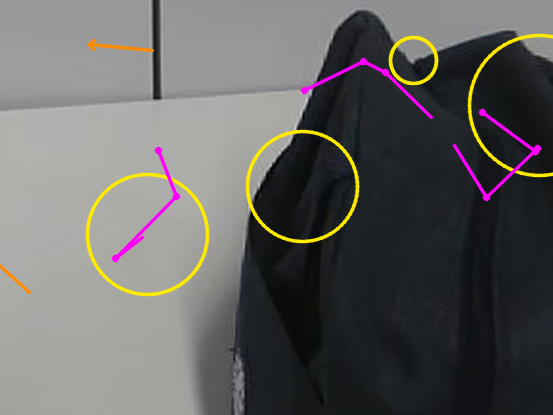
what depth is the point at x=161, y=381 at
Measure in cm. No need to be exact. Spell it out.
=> forty-nine centimetres
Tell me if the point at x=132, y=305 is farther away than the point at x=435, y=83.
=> yep
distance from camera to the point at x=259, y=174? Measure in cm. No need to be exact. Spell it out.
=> sixty-seven centimetres
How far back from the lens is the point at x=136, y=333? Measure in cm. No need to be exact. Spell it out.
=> fifty-two centimetres
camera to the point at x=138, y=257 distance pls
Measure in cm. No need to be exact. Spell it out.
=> fifty-eight centimetres
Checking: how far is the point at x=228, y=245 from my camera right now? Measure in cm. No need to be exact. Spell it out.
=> sixty centimetres
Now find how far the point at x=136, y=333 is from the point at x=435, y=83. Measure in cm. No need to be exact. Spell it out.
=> twenty-two centimetres
